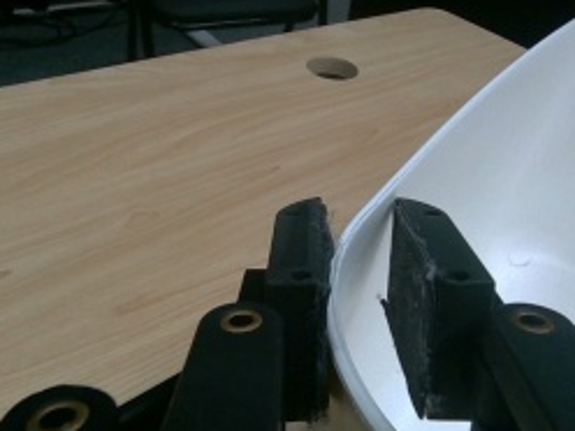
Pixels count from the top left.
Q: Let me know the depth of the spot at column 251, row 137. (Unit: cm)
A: 38.0 centimetres.
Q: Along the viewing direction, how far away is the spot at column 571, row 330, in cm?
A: 6.6 centimetres.
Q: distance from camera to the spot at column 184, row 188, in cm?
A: 32.9 centimetres.
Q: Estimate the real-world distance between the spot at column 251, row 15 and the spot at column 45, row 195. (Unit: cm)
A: 86.2 centimetres.
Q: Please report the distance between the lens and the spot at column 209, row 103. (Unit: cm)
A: 41.3 centimetres.
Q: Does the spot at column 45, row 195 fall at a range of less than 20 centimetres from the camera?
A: Nope.
